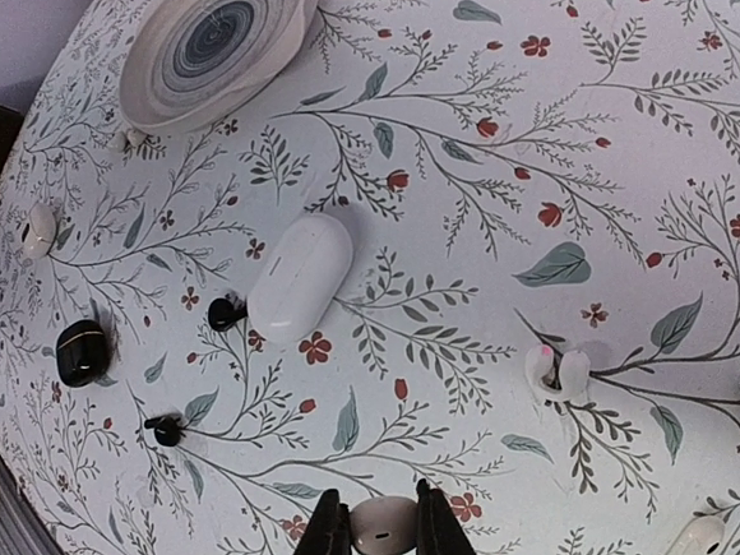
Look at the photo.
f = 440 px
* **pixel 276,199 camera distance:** 24 centimeters
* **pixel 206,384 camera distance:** 23 centimeters
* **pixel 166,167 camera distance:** 29 centimeters
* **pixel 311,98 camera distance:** 25 centimeters
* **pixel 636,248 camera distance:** 17 centimeters
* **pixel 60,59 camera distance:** 44 centimeters
